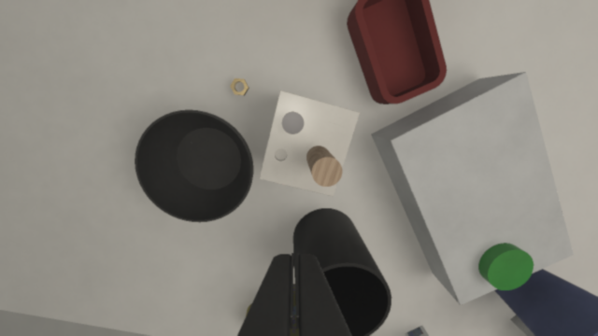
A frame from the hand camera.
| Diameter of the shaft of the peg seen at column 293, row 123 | 2 cm |
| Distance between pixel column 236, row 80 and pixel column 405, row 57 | 18 cm |
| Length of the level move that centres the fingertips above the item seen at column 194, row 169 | 9 cm |
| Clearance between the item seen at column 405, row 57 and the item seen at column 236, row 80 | 12 cm |
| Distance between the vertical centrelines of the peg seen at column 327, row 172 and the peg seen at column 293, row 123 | 4 cm |
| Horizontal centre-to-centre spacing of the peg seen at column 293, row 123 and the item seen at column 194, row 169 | 10 cm |
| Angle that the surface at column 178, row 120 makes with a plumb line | 20° |
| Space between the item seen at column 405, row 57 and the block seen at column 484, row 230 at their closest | 2 cm |
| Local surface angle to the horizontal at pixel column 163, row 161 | 62° |
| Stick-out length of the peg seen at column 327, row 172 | 5 cm |
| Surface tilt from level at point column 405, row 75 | 0° |
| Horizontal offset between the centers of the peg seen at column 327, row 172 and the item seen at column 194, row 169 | 12 cm |
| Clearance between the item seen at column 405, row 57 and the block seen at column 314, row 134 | 4 cm |
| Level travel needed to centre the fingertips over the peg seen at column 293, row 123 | 4 cm |
